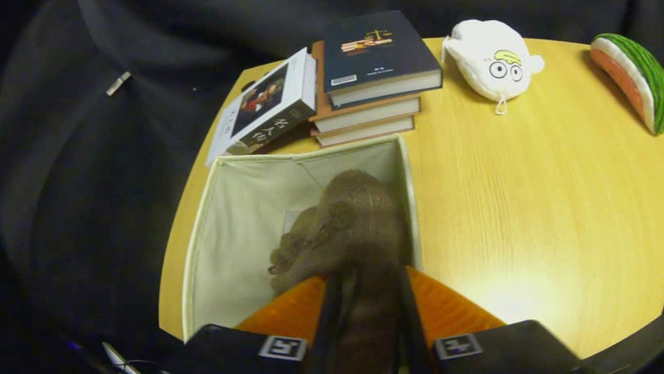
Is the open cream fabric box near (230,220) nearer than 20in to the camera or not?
yes

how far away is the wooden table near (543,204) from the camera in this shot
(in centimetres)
27.6cm

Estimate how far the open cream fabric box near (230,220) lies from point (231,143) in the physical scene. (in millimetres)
234mm

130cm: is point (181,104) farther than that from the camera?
no

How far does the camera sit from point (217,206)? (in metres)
0.242m

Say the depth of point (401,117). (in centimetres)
38.2cm

